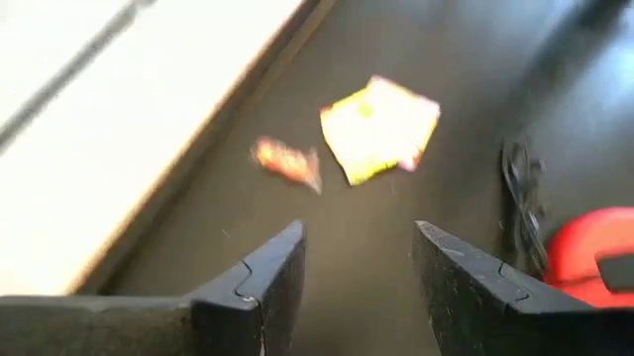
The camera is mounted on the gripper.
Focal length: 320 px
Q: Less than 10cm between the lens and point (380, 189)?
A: No.
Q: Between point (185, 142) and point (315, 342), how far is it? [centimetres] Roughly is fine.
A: About 22cm.
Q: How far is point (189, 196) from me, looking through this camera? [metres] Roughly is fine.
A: About 0.31m.
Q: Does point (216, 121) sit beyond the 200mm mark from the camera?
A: Yes.
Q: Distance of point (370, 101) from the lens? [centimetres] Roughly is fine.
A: About 34cm.
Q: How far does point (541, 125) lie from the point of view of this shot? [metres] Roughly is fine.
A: About 0.34m.
